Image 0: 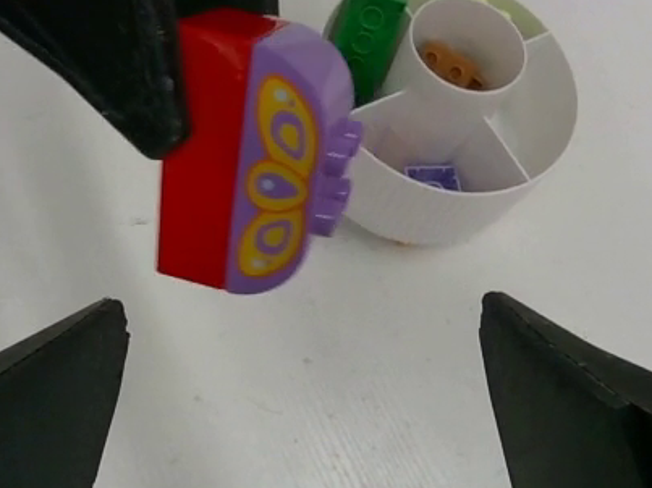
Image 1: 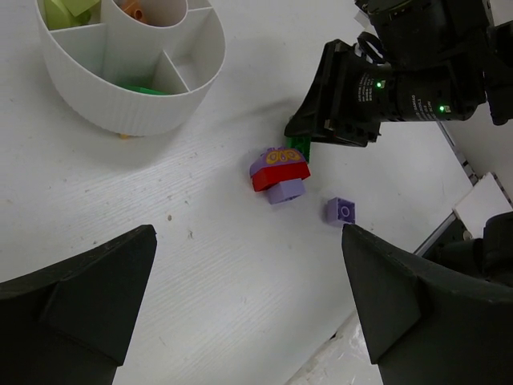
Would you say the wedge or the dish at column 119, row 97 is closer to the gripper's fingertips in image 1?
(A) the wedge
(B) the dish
(B)
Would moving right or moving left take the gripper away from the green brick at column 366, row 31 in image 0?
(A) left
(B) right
(A)
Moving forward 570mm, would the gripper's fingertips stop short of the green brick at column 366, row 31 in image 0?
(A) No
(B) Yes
(A)
